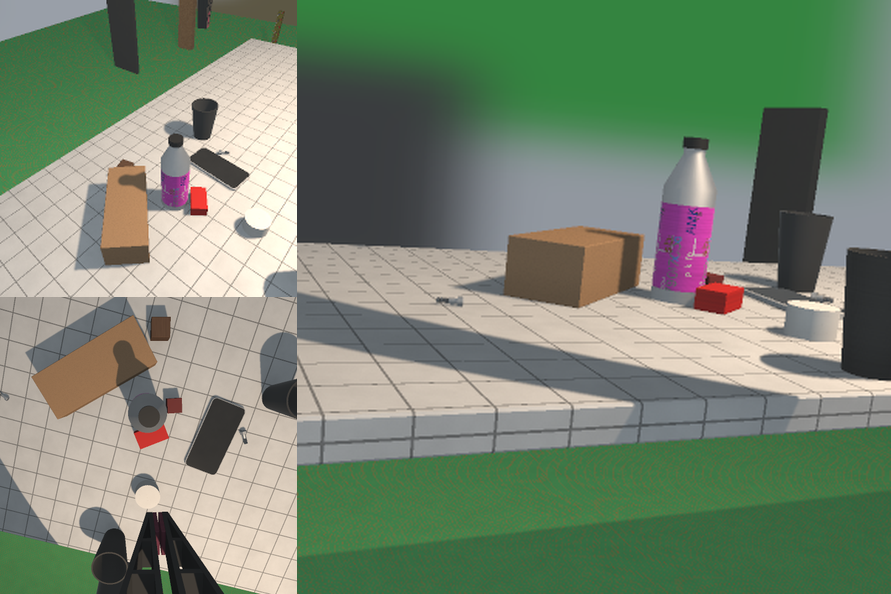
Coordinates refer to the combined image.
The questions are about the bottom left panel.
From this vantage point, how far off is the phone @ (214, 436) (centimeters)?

55.1 cm

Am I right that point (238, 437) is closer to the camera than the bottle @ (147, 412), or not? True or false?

false

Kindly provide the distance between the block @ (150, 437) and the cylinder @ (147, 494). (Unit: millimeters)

126 mm

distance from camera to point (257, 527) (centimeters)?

61.0 cm

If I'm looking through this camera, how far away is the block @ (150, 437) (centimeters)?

52.8 cm

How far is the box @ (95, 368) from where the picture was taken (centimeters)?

45.5 cm

